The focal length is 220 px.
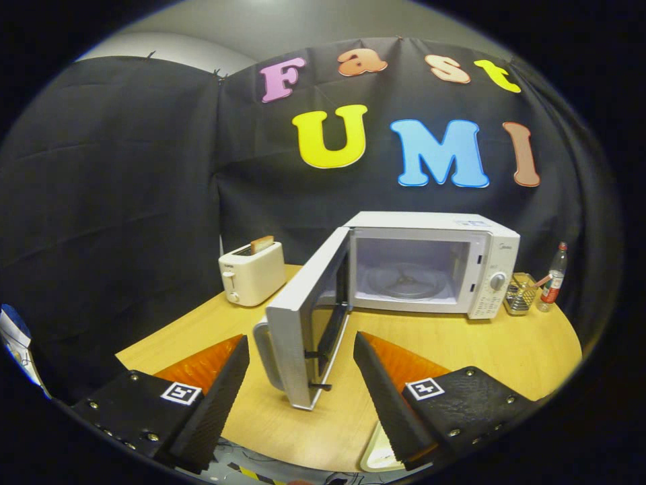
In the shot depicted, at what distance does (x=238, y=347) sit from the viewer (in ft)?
0.382

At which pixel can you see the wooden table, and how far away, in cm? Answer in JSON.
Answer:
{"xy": [469, 351], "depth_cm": 31.5}

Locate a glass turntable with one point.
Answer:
(406,280)

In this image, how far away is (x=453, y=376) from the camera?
0.068 metres

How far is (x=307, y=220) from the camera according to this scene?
90.2 centimetres

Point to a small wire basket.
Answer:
(520, 295)

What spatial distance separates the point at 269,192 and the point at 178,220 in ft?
1.377

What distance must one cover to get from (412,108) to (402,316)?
2.708 ft

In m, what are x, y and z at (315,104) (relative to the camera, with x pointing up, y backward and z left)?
(0.678, -0.771, 0.013)

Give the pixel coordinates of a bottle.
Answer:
(554, 277)

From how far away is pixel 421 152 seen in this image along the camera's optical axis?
0.694m

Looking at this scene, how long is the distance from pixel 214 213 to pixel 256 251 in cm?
52.3

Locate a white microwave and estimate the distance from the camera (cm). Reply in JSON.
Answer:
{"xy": [489, 259], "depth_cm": 35.5}

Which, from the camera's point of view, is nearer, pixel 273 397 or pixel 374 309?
pixel 273 397

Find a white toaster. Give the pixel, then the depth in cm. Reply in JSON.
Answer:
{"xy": [252, 273], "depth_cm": 54.3}

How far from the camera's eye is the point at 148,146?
591mm

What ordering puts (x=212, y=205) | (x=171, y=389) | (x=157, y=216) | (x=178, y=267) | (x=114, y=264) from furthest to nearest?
(x=212, y=205)
(x=178, y=267)
(x=157, y=216)
(x=114, y=264)
(x=171, y=389)

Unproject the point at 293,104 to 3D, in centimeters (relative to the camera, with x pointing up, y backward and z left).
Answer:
(71.3, -79.5, 10.9)

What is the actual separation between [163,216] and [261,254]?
0.511m

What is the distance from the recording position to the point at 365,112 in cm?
71.9

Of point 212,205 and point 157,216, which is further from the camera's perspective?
point 212,205

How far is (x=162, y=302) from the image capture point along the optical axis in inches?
27.54

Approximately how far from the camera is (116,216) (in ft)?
1.705
